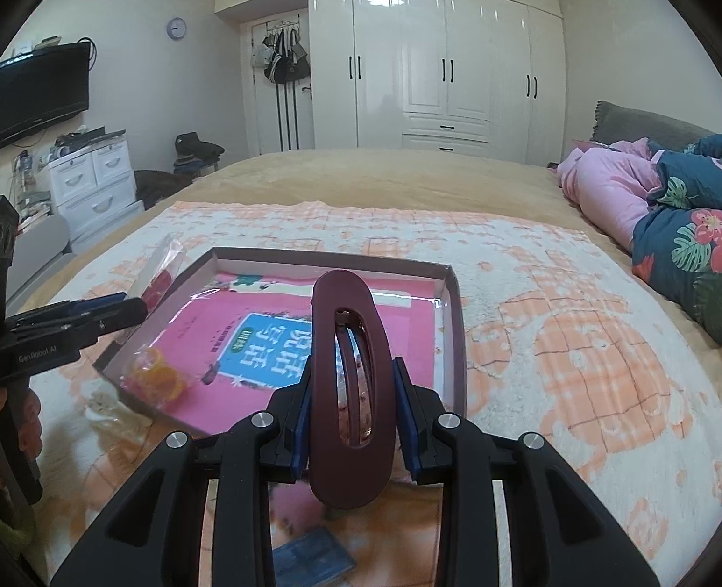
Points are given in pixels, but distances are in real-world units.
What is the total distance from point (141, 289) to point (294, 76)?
319.0 centimetres

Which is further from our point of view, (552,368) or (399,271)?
(399,271)

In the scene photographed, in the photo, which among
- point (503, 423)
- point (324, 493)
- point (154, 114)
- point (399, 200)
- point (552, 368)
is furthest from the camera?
point (154, 114)

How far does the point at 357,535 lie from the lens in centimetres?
12.2

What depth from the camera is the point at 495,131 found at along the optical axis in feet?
6.702

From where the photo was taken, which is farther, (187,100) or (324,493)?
(187,100)

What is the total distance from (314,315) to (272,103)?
11.156ft

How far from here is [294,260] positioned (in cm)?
33.0

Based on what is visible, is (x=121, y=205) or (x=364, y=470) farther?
(x=121, y=205)

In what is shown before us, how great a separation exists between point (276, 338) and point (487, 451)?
0.222 metres

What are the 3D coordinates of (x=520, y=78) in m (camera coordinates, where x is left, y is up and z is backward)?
(-1.407, 1.880, -1.690)

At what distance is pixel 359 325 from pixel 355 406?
3.8cm

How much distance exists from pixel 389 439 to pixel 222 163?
3.128 m

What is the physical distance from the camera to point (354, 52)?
1.816m

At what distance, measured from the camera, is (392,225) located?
46.0 cm

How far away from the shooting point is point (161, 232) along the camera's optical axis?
501mm

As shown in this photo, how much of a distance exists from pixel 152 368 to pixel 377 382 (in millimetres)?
221

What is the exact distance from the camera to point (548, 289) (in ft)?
1.021

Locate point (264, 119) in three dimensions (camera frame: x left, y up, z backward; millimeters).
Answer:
(1087, 1981, -2707)

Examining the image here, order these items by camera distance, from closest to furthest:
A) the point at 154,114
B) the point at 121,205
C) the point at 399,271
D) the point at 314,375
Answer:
the point at 314,375 < the point at 399,271 < the point at 121,205 < the point at 154,114

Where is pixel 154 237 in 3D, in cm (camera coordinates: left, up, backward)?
(42.9, 11.7, -47.7)

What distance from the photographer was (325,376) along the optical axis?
0.315 ft

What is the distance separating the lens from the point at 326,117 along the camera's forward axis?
7.248 feet
